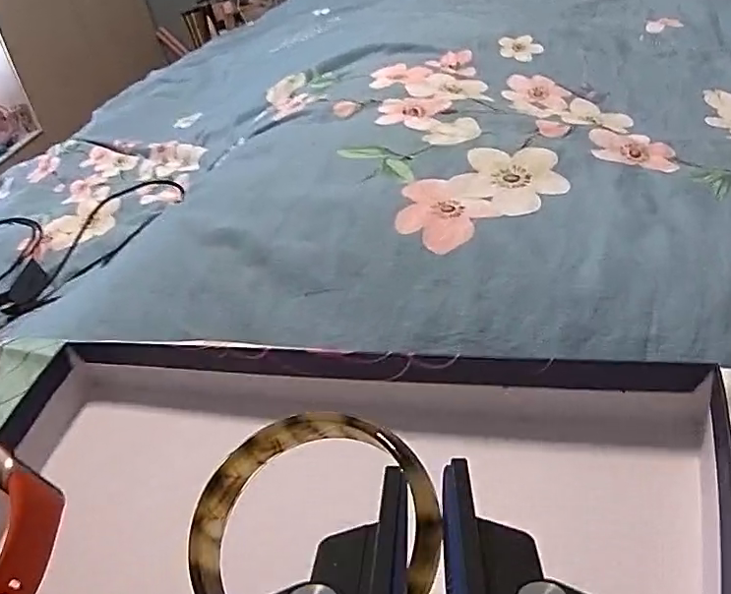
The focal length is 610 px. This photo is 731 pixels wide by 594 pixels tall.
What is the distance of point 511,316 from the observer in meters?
0.374

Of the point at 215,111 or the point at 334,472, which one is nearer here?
the point at 334,472

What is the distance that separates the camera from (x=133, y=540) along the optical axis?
0.218 m

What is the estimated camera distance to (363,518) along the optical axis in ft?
0.658

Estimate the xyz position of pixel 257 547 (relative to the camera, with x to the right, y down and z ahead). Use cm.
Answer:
(-4.0, 8.9, 20.2)

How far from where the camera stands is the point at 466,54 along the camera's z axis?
28.43 inches

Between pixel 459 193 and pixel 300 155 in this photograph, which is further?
pixel 300 155

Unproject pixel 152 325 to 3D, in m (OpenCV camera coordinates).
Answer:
(-0.171, 0.021, 0.463)

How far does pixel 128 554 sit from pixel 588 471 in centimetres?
17.9

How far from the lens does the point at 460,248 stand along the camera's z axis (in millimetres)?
420

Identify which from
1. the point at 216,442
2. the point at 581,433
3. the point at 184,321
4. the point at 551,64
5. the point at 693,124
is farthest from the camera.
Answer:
the point at 551,64

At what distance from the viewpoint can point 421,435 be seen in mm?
224

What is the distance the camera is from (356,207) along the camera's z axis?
0.472 m

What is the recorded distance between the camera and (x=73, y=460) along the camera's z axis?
0.264 metres

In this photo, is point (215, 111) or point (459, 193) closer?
point (459, 193)

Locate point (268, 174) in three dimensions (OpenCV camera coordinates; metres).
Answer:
(-0.091, -0.114, 0.552)

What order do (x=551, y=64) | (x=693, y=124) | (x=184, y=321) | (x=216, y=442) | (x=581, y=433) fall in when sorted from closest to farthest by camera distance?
1. (x=581, y=433)
2. (x=216, y=442)
3. (x=184, y=321)
4. (x=693, y=124)
5. (x=551, y=64)

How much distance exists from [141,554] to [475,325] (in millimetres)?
246

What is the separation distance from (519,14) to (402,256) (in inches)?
25.84

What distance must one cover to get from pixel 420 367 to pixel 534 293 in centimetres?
18.4

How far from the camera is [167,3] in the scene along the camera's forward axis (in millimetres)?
2558

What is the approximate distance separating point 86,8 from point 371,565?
2.866 meters

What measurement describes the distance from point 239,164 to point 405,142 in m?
0.177
